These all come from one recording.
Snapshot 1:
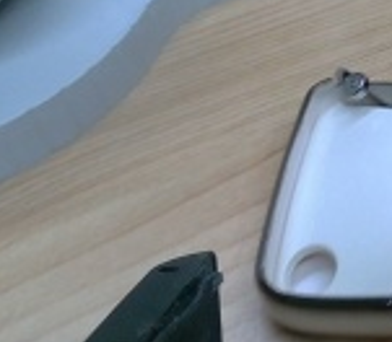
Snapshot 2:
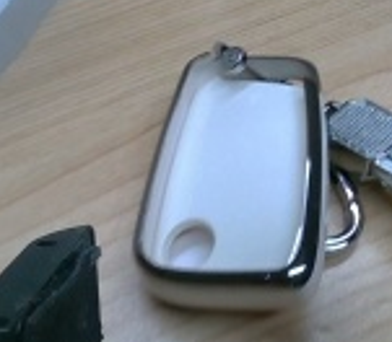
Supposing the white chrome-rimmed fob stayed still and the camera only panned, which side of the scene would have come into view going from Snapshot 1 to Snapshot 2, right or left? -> right
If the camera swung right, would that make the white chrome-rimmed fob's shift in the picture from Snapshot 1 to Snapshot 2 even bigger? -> yes
